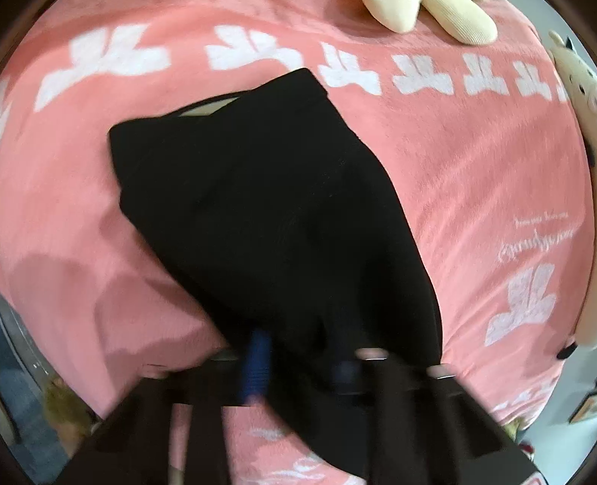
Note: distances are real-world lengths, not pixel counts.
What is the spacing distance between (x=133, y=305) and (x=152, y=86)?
0.142 meters

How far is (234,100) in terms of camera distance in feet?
0.378

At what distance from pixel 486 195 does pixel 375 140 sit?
10.33 inches

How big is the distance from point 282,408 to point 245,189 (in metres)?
0.133

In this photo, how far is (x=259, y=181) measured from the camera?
0.117 m

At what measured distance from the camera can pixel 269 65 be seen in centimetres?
17.8

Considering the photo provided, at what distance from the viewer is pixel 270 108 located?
0.123 meters

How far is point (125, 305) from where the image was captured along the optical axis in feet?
0.313

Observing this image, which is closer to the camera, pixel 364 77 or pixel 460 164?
pixel 364 77

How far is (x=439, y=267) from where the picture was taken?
34.3cm

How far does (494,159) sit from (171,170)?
19.23 inches

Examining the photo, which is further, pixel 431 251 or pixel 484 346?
pixel 484 346

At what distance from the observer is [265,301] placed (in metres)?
0.111

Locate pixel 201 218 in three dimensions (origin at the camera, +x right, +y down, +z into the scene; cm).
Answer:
(-4.4, -1.1, 10.0)

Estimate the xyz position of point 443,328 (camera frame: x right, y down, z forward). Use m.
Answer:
(0.300, 0.176, 0.397)

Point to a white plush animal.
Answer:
[580,91]

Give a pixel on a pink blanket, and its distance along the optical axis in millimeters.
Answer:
(469, 156), 312 millimeters

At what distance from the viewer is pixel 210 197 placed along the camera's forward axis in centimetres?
10.3

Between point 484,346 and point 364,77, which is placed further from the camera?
point 484,346
